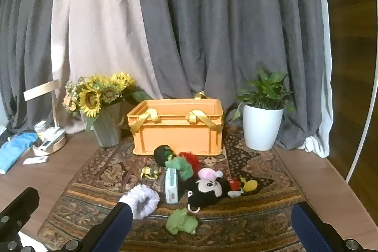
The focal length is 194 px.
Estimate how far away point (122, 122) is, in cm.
66.2
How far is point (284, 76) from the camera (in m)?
0.601
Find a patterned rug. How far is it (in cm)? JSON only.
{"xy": [240, 231], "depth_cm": 36.0}
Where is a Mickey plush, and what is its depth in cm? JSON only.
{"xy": [209, 189], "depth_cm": 40.9}
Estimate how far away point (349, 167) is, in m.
0.490
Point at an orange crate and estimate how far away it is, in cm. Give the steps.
Location: (178, 127)
Opposite edges: (130, 126), (223, 126)
Span in the image = 223 − 130 = 93 px
Actual span ≈ 28.3 cm
Distance from the camera = focal length × actual span / span in the image = 194 × 28.3 / 93 = 59.0 cm
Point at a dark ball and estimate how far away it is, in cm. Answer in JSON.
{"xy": [163, 154], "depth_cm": 53.7}
